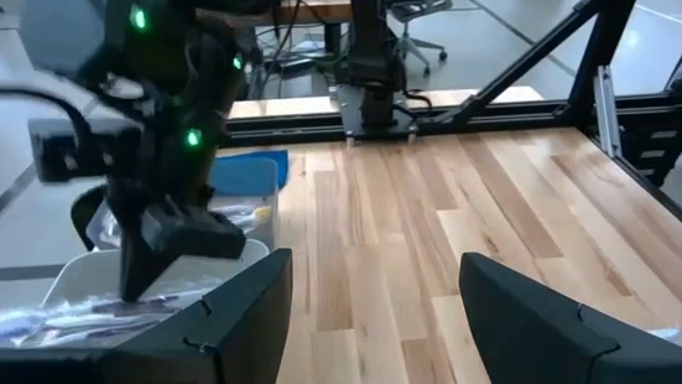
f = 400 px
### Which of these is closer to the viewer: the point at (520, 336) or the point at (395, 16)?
the point at (520, 336)

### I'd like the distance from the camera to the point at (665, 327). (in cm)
39.7 centimetres

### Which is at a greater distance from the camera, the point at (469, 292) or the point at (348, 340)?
the point at (348, 340)

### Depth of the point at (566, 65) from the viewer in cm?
321.4 centimetres

